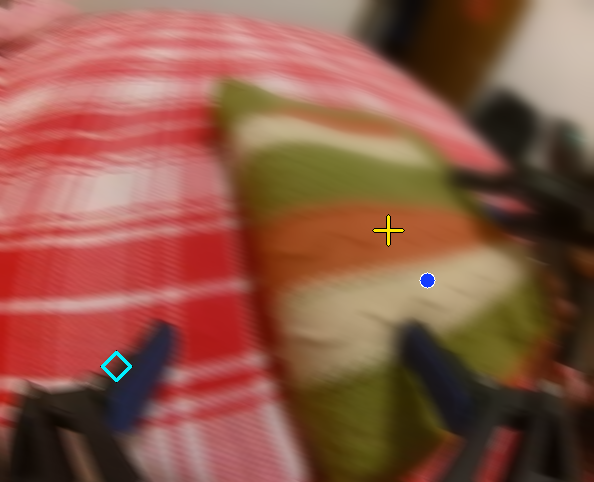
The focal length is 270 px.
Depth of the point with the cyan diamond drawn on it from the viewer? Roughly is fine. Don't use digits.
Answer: Seven centimetres
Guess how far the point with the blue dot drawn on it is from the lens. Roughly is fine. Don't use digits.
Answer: Thirteen centimetres
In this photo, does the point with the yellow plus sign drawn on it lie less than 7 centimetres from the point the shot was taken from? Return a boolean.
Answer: False
